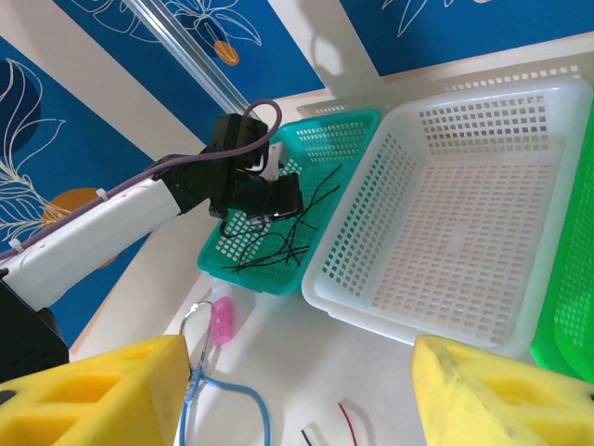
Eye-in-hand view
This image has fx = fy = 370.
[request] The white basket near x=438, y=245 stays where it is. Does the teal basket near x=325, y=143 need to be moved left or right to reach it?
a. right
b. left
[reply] a
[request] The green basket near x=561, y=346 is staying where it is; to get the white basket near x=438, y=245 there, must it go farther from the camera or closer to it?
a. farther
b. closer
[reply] b
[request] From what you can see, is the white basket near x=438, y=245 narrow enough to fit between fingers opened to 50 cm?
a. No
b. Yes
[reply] b
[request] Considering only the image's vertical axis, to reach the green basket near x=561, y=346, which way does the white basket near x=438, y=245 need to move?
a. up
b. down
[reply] b
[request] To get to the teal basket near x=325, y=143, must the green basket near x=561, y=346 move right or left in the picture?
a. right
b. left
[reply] b
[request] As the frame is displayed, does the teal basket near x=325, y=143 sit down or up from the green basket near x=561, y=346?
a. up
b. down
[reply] a
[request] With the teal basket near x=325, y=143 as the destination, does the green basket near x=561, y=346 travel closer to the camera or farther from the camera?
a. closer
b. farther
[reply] b
